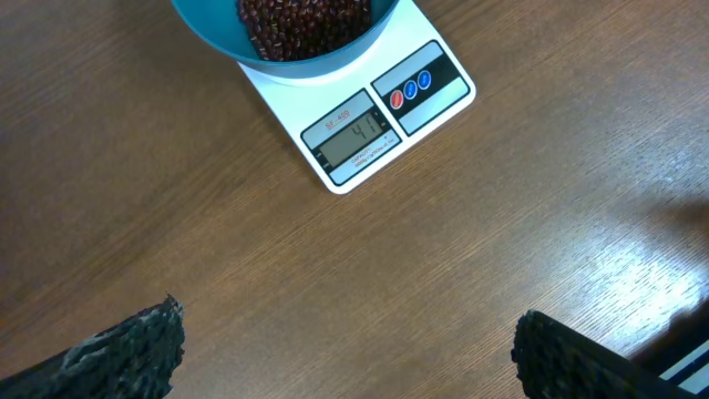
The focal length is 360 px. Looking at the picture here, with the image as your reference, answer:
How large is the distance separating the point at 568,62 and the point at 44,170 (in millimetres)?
488

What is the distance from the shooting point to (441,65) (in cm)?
30.4

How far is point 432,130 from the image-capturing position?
0.319 meters

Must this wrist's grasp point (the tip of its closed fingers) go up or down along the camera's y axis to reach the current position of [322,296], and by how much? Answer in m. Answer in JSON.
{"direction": "down", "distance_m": 0.049}

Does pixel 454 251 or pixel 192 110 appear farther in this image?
pixel 192 110

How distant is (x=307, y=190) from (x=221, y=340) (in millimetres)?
150

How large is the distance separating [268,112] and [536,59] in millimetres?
247

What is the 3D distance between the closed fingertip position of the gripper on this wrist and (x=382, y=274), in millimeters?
217

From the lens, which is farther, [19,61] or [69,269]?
[19,61]

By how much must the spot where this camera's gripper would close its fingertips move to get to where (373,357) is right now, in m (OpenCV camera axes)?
(0.017, 0.099, 0.207)

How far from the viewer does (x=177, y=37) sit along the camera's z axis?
1.103ft

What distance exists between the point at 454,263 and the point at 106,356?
27.5 centimetres

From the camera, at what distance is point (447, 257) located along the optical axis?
308 millimetres

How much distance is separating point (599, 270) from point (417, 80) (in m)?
0.224

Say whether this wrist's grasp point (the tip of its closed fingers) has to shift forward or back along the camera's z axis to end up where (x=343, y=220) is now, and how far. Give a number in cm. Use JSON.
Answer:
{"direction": "forward", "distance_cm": 21.9}

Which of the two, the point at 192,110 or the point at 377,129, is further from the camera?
the point at 192,110

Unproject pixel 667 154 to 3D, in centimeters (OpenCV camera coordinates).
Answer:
(27.2, -4.0, 31.0)

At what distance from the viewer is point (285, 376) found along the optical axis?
0.995ft

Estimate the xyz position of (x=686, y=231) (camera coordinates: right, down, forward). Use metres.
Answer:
(0.282, 0.026, 0.303)

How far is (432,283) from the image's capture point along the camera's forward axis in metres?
0.307

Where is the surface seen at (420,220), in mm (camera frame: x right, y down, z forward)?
(56, 17, 312)

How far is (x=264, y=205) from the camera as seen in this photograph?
318 mm

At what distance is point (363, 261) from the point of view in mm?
310

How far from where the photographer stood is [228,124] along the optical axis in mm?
326

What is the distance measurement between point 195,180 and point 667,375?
0.418 meters
